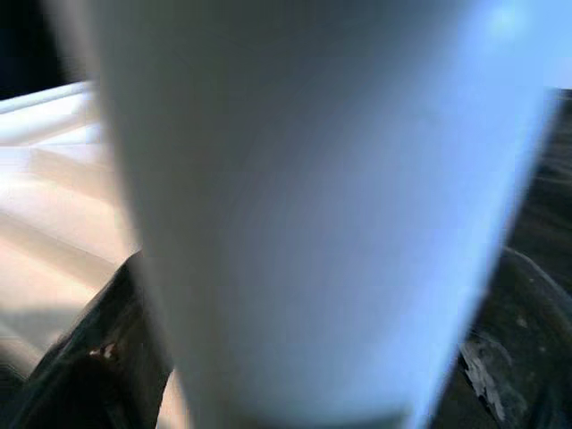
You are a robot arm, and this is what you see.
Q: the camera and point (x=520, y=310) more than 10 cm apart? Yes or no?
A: No.
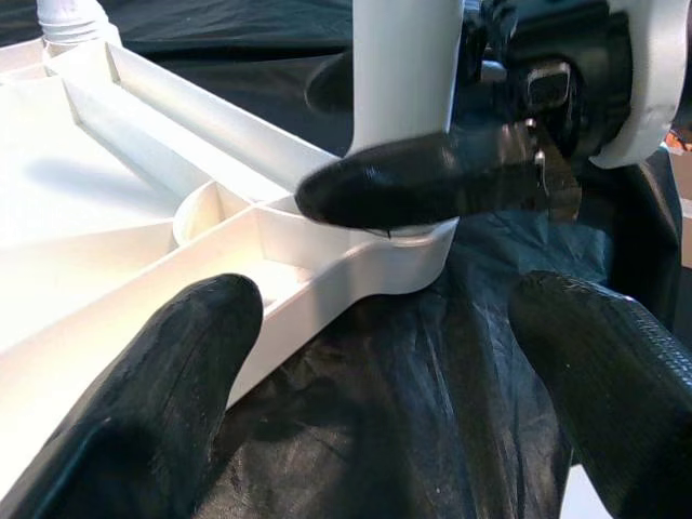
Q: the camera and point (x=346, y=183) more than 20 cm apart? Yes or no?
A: No.
